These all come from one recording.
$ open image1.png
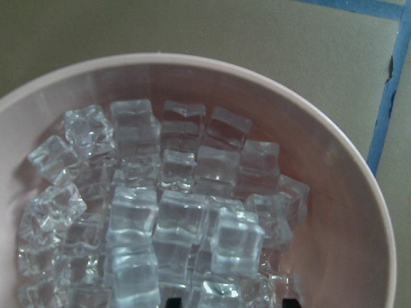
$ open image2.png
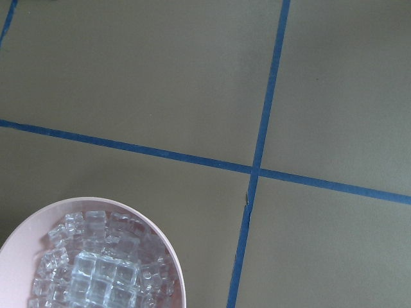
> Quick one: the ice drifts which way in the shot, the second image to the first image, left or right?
Right
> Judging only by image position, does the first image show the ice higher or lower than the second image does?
Higher
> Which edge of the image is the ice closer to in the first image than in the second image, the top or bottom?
Top
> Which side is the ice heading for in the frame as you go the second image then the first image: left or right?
Right
